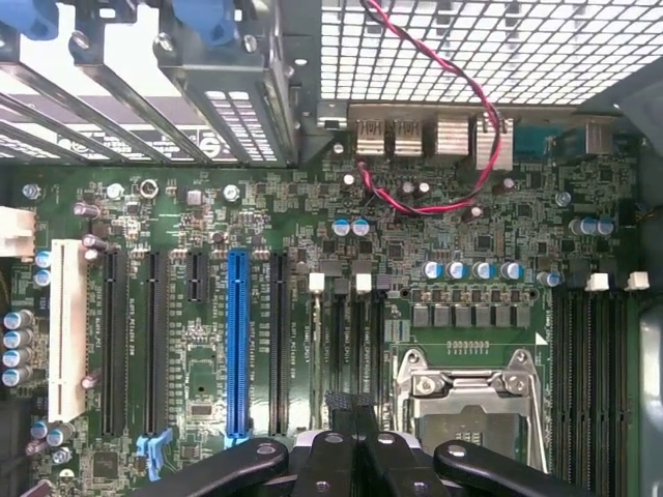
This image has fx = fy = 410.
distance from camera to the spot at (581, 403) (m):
0.209
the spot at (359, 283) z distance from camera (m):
0.190
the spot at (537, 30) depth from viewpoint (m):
0.118
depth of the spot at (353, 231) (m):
0.201
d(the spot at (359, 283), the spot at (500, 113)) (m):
0.100
